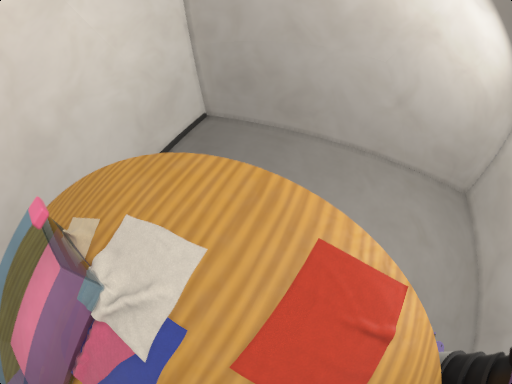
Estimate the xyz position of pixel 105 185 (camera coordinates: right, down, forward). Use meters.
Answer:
(-0.468, -0.020, 0.471)

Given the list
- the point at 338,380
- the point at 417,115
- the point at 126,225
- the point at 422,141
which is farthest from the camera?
the point at 422,141

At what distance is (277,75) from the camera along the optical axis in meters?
1.40

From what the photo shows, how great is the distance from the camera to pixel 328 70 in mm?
1180

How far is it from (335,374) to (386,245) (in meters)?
1.09

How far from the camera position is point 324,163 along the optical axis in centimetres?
148.0

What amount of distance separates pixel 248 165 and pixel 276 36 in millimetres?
1302

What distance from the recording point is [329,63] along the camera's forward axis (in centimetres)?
113.3

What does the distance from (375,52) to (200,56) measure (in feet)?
5.02

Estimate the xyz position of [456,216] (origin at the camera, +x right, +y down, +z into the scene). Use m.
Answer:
(1.798, 0.220, 1.039)

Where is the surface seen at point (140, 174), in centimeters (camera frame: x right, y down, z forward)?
(-33.3, -5.0, 48.4)

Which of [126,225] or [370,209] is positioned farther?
[370,209]

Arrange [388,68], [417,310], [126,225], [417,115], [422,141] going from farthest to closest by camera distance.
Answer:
[422,141] > [417,115] > [388,68] > [126,225] > [417,310]

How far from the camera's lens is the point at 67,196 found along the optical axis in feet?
1.50

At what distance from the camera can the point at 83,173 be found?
0.96 m

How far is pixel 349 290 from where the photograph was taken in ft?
0.90

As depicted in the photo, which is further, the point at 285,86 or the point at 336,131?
the point at 336,131

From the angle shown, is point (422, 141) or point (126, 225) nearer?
point (126, 225)

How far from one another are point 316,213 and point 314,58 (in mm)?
1336

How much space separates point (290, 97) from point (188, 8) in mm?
1302

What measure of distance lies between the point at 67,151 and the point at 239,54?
152.7 cm

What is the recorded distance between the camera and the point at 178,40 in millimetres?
1259

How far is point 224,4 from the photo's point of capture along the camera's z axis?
3.306 feet
